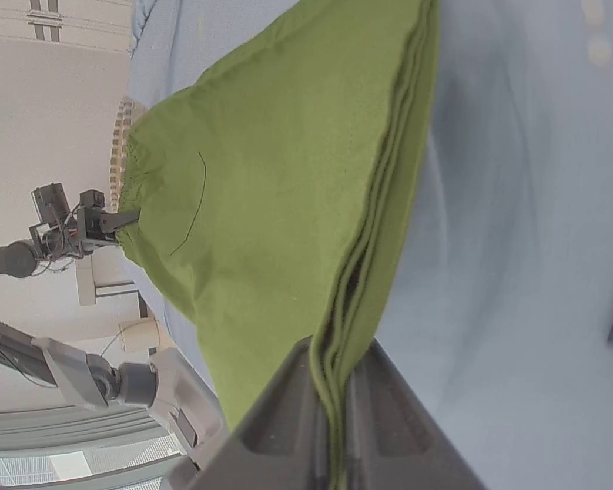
Query: Let me know the depth of point (575, 342). (Unit: cm)
Result: 9.8
Query: how far away is point (476, 4) from the camera in this shot
(Unit: cm)
Result: 10.3
Query: For point (455, 331) and point (395, 301), whose distance to the camera is larger?
Result: point (395, 301)
Query: Is point (468, 357) more distant from the camera than 6 centimeters? (yes/no)
Result: yes
Query: Could you check which is nearer to the camera, point (603, 154) or point (558, 276)?
Result: point (603, 154)
